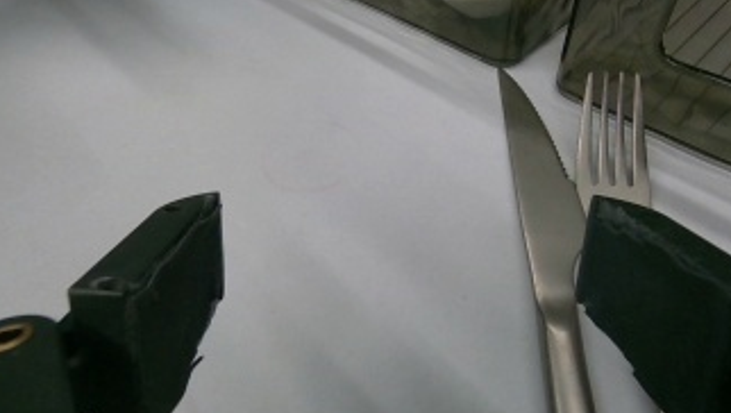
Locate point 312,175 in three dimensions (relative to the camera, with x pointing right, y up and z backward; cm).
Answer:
(-2.1, 1.2, -18.8)

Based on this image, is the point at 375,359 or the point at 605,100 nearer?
the point at 375,359

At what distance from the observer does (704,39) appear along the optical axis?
221 mm

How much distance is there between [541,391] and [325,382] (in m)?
0.057

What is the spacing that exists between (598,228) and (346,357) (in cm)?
8.0

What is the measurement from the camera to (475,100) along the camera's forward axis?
0.207 meters

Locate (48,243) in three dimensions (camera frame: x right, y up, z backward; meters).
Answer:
(-0.115, -0.014, -0.176)

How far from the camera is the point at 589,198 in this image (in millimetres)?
168

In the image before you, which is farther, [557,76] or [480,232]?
[557,76]

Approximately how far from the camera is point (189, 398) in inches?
5.44

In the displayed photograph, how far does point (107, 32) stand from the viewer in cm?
26.9

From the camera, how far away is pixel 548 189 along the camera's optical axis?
6.79 inches

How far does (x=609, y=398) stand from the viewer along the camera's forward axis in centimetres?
13.1

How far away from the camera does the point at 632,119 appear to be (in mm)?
188

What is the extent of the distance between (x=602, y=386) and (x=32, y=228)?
0.198 meters

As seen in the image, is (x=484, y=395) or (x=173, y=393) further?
(x=484, y=395)

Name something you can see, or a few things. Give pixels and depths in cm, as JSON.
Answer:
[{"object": "knife", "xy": [539, 194], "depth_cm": 17.2}, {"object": "fork", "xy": [611, 146], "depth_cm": 18.3}]

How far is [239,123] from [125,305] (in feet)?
0.518
